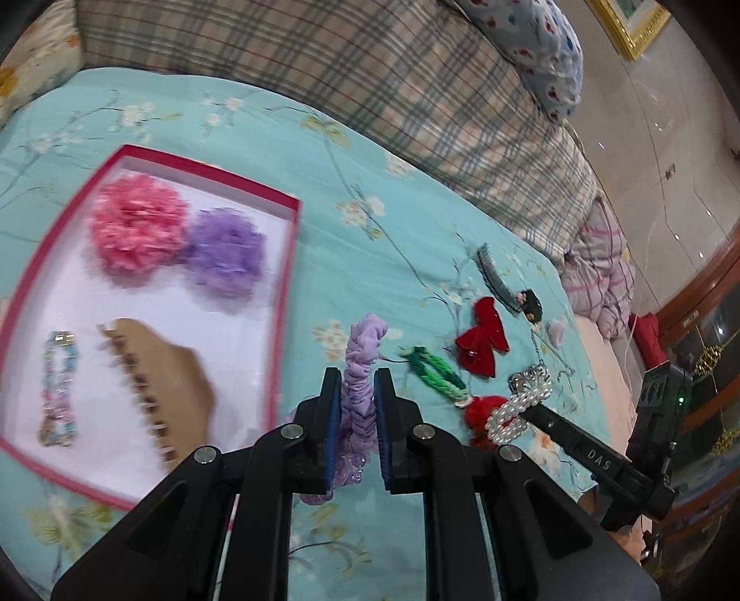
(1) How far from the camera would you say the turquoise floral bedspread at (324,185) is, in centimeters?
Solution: 33.6cm
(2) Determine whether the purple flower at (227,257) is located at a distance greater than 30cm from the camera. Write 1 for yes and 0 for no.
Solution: 0
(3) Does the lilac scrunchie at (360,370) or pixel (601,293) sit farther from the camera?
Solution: pixel (601,293)
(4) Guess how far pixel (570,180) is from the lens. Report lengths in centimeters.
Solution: 56.9cm
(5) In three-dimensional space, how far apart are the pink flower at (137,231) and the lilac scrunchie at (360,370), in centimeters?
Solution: 19.0cm
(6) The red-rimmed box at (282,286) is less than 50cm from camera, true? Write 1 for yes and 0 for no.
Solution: 1
